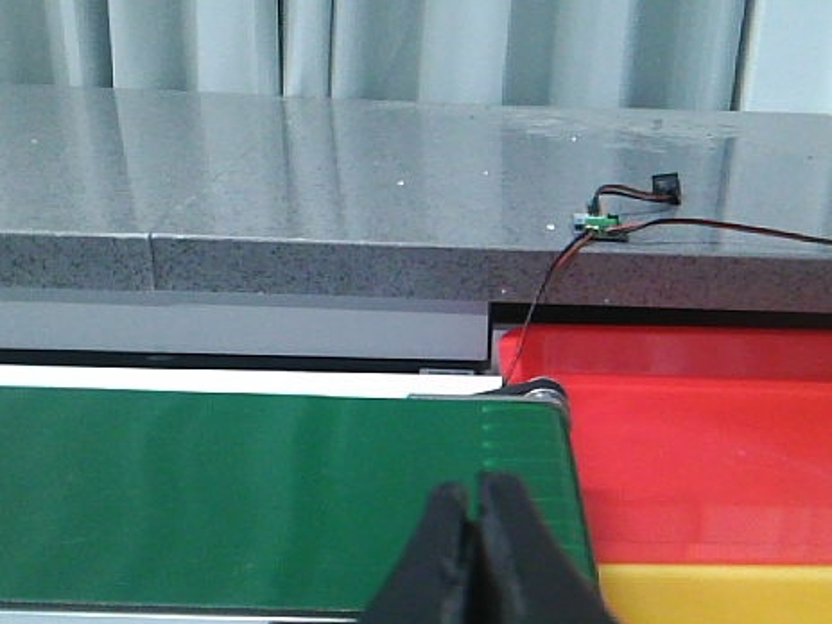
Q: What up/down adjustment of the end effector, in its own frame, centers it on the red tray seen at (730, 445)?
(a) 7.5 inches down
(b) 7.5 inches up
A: (a) 7.5 inches down
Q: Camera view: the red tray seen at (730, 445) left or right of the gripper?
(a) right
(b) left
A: (a) right
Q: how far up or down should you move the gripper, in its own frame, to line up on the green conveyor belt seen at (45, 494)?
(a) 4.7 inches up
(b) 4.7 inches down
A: (b) 4.7 inches down
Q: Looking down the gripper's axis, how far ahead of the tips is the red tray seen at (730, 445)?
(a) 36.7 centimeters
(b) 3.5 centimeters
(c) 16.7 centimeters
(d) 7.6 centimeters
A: (a) 36.7 centimeters
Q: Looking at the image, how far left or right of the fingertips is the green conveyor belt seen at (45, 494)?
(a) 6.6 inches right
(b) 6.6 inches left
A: (b) 6.6 inches left
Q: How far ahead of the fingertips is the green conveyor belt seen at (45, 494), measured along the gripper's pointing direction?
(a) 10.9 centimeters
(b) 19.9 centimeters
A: (b) 19.9 centimeters
